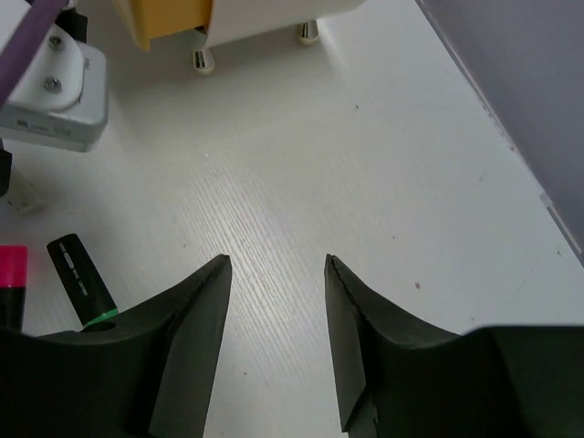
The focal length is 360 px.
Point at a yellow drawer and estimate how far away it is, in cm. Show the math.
Position in the image: (149, 18)
Edges: (126, 25), (207, 25)
Size in the image = 207 - 126 = 81 px
Real size: about 5.7 cm
Depth = focal length * real size / size in the image = 360 * 5.7 / 81 = 25.3 cm
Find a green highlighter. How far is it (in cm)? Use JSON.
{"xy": [89, 297], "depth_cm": 28.0}
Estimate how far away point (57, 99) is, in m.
0.134
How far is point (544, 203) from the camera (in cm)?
44.7
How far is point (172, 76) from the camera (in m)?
0.357
